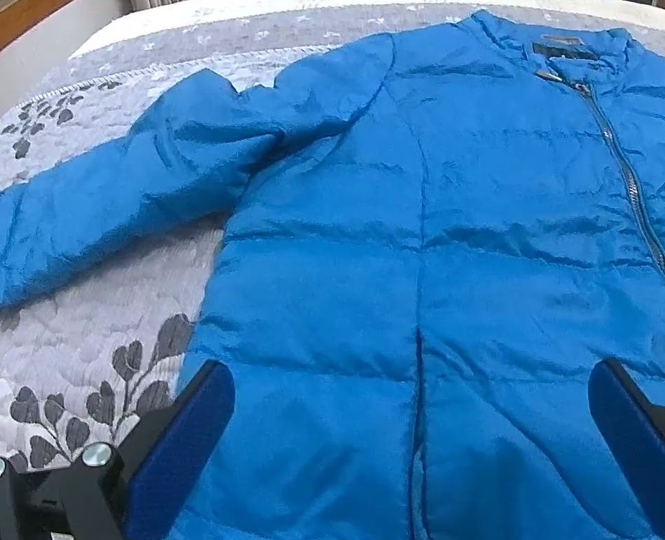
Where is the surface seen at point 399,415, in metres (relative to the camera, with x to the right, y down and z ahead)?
(0.022, 0.051, 0.144)

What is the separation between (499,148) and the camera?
0.794ft

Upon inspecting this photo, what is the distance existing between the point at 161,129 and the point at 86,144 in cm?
14.7

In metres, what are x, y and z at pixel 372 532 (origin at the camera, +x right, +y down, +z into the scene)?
(0.009, 0.087, 0.123)

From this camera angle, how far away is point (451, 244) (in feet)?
0.630

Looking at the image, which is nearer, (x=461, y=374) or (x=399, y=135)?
(x=461, y=374)

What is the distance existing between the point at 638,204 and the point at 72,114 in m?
0.550

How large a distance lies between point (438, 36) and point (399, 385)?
33.2 cm

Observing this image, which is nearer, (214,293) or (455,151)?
(214,293)

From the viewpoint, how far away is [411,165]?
0.771 ft

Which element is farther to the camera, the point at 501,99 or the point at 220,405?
the point at 501,99

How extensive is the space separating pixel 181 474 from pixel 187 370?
91 mm

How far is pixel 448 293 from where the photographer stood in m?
0.173

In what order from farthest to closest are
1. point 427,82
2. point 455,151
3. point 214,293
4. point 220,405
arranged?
point 427,82 > point 455,151 > point 214,293 > point 220,405

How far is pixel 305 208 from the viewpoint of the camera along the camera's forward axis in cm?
21.8

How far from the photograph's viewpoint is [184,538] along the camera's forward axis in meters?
0.127

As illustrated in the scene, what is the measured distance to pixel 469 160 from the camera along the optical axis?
23.6 cm

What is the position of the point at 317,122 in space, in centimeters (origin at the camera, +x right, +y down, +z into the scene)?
(-1.1, -8.8, 24.8)

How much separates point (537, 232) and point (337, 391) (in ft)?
0.397

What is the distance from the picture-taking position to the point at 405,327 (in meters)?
0.166

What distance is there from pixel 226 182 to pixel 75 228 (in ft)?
0.336

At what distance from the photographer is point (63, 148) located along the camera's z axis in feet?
1.216

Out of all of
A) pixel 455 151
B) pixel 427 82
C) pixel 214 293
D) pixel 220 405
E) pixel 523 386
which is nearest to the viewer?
pixel 220 405
